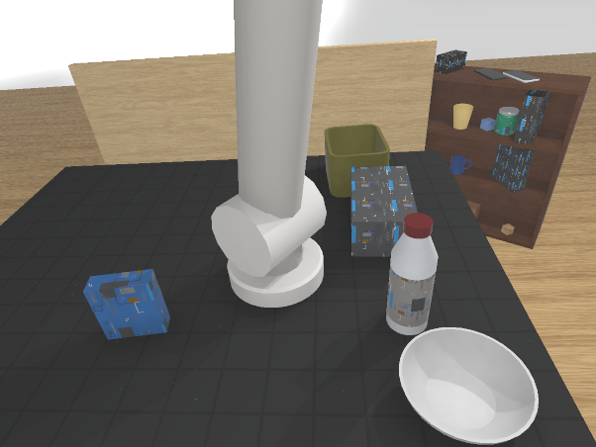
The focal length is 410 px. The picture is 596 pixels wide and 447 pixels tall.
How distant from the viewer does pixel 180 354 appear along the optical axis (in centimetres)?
50.3

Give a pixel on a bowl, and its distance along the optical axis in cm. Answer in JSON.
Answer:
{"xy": [468, 386], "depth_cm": 43.8}

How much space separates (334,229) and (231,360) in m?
0.29

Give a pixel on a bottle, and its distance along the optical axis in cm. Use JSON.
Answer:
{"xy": [412, 276], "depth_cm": 44.7}

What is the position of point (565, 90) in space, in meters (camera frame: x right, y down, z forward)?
(1.021, -0.508, 1.566)

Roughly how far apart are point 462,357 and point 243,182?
0.32m

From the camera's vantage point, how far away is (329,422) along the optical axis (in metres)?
0.42

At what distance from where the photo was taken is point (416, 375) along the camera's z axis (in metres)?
0.44

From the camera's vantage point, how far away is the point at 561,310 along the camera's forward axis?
165.5 cm

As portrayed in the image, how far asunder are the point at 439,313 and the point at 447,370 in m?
0.09

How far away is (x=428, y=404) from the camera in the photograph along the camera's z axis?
42.2cm

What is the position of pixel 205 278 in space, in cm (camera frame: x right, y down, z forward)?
(-14.0, 8.3, 61.5)

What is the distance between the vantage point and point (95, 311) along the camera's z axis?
0.50 metres

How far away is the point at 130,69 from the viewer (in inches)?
40.04

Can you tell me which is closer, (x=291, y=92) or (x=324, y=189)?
(x=291, y=92)

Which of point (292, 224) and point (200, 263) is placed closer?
point (292, 224)

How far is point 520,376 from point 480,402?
4.8 cm

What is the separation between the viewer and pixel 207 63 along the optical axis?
3.279 feet

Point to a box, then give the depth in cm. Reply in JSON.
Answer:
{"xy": [128, 304], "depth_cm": 49.7}

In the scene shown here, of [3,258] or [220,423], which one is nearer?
[220,423]
